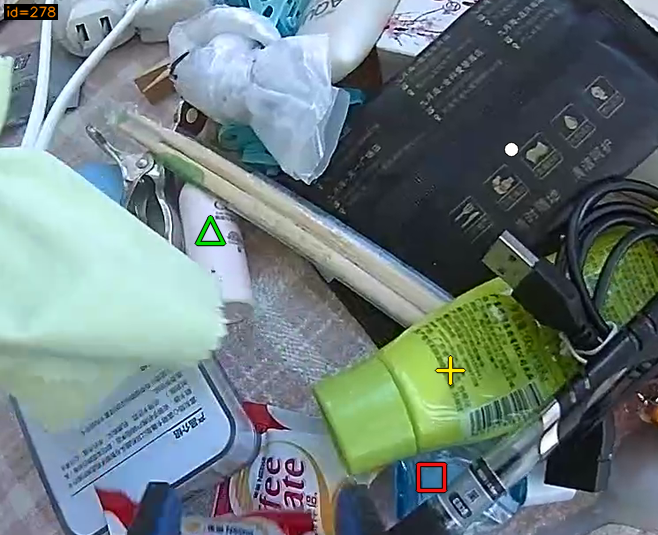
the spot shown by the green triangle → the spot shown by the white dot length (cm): 10
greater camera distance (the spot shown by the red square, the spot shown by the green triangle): spot shown by the green triangle
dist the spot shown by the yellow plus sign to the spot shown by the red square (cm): 3
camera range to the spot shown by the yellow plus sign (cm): 14
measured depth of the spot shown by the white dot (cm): 16
